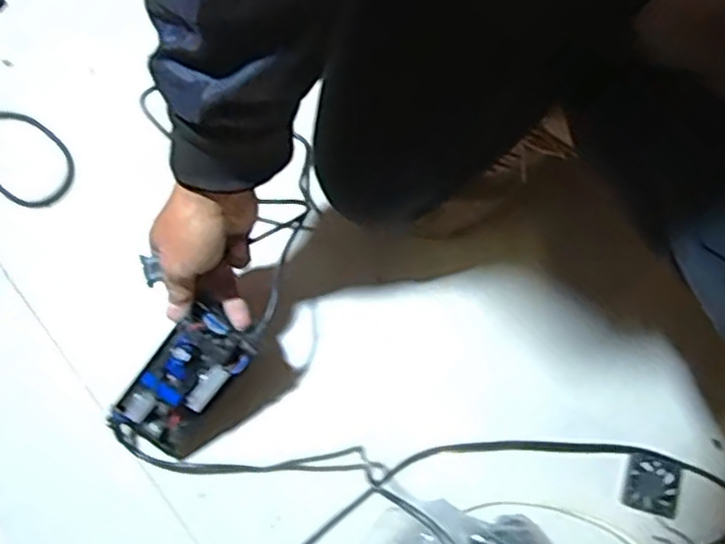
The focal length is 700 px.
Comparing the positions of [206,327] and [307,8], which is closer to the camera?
[307,8]

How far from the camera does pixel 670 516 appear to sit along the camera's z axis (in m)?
0.653

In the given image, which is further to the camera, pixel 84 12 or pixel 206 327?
pixel 84 12

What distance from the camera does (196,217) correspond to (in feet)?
1.680

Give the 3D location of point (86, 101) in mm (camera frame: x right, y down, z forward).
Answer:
(-297, -183, 759)

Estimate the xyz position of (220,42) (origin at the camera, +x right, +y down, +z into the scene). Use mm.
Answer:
(-77, -124, 381)

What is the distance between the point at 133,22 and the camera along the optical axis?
77.6cm

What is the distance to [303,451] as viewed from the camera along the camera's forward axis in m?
0.667

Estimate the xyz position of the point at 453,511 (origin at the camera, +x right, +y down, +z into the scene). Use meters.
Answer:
(0.072, 0.189, 0.546)

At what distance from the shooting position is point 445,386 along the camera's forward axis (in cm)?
68.6

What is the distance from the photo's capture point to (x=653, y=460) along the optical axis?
667mm

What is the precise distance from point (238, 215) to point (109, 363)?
0.257 m

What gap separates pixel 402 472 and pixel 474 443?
0.249 ft

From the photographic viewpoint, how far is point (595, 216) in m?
0.764

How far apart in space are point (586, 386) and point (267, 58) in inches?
17.97

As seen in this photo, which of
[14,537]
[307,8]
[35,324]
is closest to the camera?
[307,8]

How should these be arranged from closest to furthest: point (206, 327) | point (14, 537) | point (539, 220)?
point (206, 327), point (14, 537), point (539, 220)

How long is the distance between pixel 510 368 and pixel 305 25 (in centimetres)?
42.3

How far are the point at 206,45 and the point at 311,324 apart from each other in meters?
0.359

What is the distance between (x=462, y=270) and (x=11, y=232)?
0.456 meters

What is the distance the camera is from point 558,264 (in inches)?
27.90

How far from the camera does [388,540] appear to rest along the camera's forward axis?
0.579 m

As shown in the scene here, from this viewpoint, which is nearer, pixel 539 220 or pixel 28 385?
pixel 28 385
